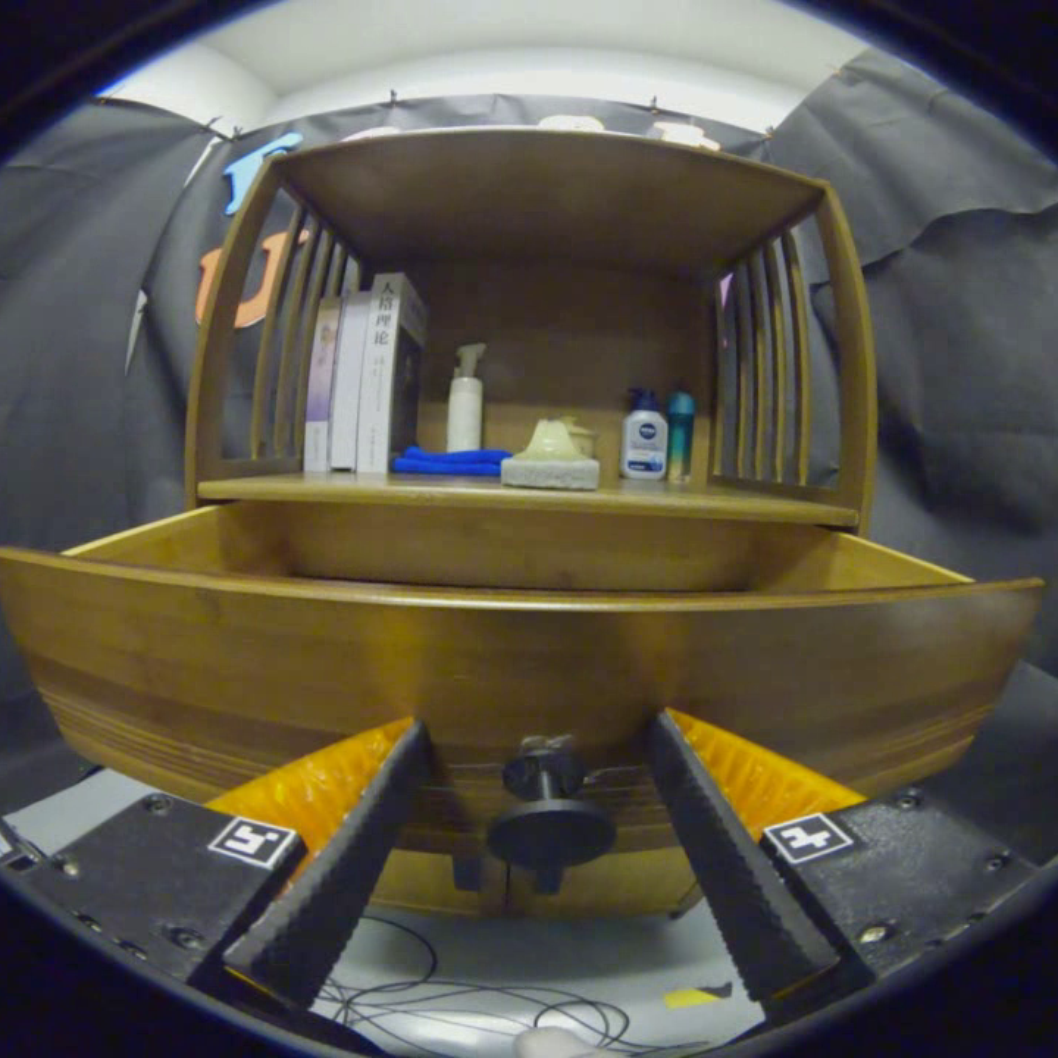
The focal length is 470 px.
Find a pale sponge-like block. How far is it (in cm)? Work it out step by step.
Location: (573, 475)
Edges: (500, 473), (598, 473)
Apparent size = 598 - 500 = 98 px
Physical size ≈ 7.1 cm
Depth = focal length × physical size / apparent size = 470 × 7.1 / 98 = 34.1 cm
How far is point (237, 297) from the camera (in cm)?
29.1
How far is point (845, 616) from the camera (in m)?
0.138
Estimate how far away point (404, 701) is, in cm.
13.7
